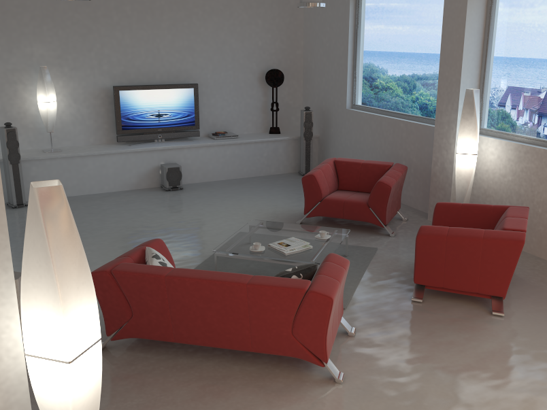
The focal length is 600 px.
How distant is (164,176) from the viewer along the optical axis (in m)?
9.42

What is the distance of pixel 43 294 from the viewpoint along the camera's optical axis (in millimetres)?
2460

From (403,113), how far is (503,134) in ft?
6.30

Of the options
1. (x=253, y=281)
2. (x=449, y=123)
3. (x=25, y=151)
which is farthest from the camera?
(x=25, y=151)

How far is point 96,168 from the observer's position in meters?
9.19

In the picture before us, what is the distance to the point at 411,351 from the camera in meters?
4.65

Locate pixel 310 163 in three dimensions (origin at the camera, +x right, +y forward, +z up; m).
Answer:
(0.64, 10.42, 0.72)

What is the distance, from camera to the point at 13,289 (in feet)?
8.91

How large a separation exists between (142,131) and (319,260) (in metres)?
5.03

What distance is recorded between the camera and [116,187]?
9400 millimetres

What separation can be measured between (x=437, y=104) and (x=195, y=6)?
4493mm

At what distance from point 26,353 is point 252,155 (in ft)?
25.8

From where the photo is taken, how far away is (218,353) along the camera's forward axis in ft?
15.2

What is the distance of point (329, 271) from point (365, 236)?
9.85 feet

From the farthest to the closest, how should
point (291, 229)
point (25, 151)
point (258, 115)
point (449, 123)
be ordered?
point (258, 115) > point (25, 151) > point (449, 123) > point (291, 229)

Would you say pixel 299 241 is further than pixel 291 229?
No

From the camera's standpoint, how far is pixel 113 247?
6942mm

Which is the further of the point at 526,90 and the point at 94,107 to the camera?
the point at 94,107

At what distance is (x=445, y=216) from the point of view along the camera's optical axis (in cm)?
618

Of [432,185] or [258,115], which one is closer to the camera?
[432,185]

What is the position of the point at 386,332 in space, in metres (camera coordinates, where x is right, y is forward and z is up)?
(0.93, 4.94, -1.06)

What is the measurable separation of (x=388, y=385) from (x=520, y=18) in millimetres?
4557

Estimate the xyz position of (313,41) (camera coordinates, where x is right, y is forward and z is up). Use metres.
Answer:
(0.70, 10.48, 2.84)
